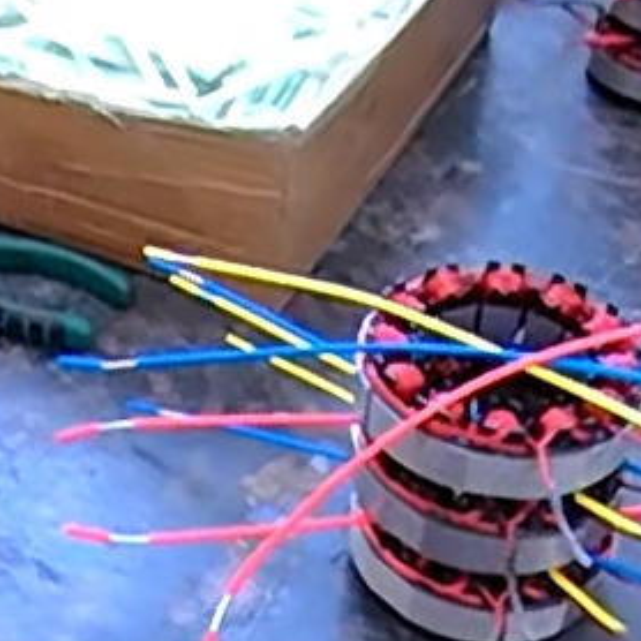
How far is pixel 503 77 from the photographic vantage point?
76.6 cm

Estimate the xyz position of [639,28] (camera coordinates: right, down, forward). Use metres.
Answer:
(0.159, -0.146, 0.708)

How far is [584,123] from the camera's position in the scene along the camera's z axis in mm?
725

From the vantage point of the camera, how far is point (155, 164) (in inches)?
21.27

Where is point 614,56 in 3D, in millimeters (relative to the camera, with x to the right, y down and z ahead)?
(152, -137, 732)

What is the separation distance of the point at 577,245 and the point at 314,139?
157 mm

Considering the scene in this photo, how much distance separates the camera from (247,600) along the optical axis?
45.8 centimetres

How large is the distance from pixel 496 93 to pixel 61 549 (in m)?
0.392

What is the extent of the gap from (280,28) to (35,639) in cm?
29.7

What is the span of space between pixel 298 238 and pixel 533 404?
0.193 m

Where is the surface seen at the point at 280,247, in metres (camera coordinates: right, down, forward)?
(-0.017, -0.030, 0.561)

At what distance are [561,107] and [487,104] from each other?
3.8cm

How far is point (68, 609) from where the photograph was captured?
1.485ft

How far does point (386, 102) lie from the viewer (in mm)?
611

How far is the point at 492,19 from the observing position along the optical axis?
2.635ft

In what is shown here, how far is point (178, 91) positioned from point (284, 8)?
0.304 ft

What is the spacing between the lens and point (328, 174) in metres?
0.579

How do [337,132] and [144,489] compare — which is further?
[337,132]

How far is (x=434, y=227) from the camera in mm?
642
